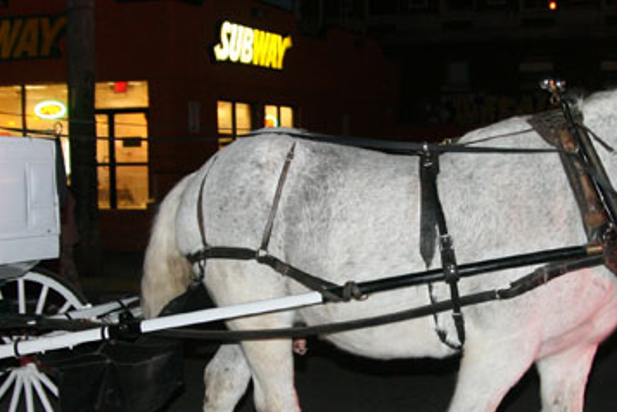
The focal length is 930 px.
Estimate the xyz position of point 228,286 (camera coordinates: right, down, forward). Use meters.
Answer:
(-0.39, 0.41, 4.75)

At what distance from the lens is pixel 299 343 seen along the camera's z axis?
479cm

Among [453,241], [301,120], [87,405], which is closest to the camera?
[453,241]

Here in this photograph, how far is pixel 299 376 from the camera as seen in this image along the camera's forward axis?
7.86m

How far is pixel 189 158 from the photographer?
19.5 m

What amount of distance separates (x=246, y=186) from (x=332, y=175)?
17.8 inches

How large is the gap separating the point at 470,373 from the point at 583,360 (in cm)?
66

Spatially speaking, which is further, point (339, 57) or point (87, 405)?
point (339, 57)

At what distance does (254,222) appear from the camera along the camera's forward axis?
4.65 meters

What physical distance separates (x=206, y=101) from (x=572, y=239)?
1641 centimetres

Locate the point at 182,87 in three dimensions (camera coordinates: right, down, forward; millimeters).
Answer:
(-2487, -2362, 19232)

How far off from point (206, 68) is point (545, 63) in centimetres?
1659

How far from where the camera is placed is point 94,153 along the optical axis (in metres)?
13.2

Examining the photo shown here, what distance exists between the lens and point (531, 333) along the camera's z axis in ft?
13.1

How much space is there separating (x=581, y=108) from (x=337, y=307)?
4.87ft

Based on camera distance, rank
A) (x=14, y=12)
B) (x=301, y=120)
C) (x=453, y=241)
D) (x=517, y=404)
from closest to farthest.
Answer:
1. (x=453, y=241)
2. (x=517, y=404)
3. (x=14, y=12)
4. (x=301, y=120)

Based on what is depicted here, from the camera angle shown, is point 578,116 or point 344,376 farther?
point 344,376

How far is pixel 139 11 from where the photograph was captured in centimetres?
1918

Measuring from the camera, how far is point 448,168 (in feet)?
14.0

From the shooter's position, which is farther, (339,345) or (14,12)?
(14,12)

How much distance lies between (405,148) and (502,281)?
815mm

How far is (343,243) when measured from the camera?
4.37 meters

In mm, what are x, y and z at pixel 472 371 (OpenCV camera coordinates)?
(724, 729, 4017)
